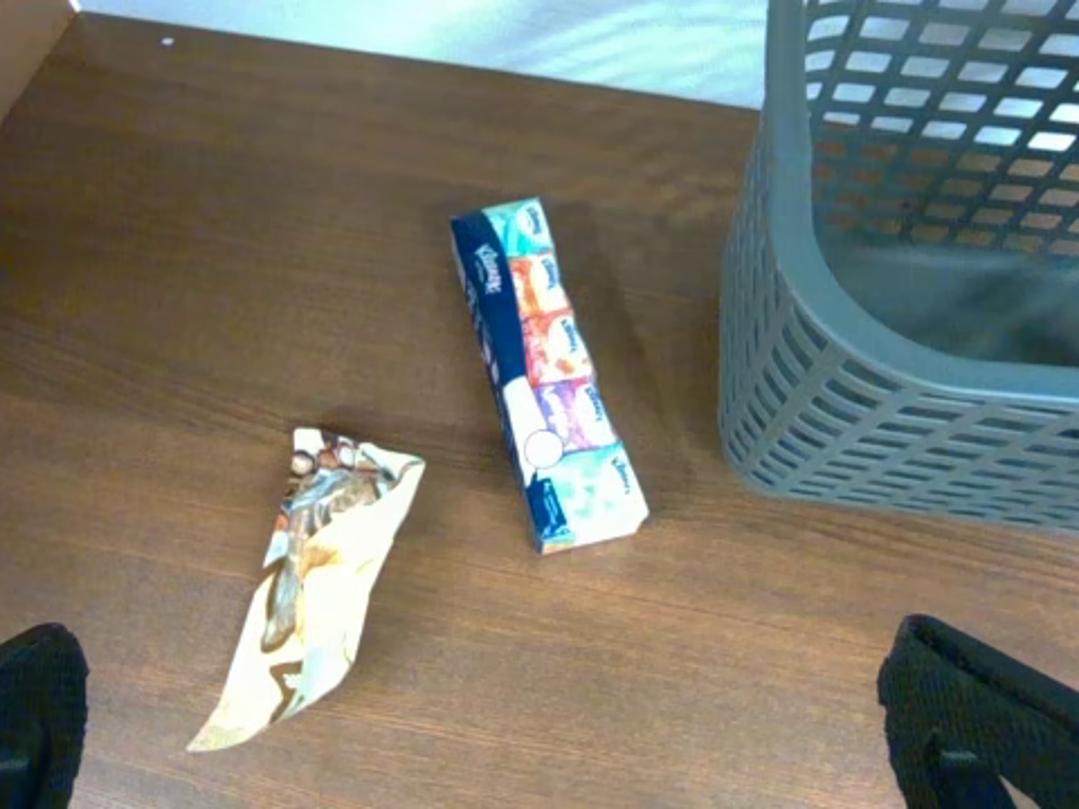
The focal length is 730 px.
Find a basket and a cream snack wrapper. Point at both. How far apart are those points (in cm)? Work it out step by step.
Basket: at (978, 291), depth ≈ 58.3 cm
Cream snack wrapper: at (354, 479), depth ≈ 47.9 cm
Gap across the image ≈ 49.9 cm
Depth gap = 58.3 - 47.9 = 10.4 cm
Distance = √(gap across the image² + depth gap²) = √(49.9² + 10.4²) = 51.0 cm
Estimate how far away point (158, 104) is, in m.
0.69
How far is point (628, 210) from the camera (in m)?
0.65
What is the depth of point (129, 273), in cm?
61.1
